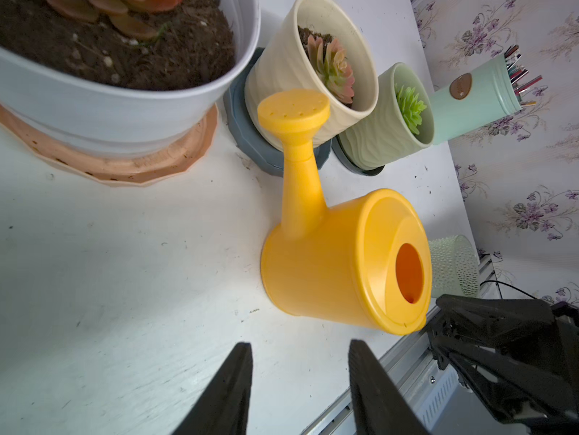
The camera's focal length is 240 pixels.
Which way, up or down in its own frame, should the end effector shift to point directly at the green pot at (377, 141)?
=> Up.
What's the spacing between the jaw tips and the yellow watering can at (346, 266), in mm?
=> 64 mm.
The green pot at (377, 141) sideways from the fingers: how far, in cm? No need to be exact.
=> 9 cm to the right.
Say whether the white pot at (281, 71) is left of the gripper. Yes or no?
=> Yes.
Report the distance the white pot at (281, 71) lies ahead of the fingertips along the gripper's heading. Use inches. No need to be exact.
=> 6 in.
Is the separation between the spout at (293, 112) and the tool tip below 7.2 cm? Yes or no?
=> No.
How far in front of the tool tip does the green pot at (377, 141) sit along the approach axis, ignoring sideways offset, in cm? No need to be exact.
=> 24 cm.
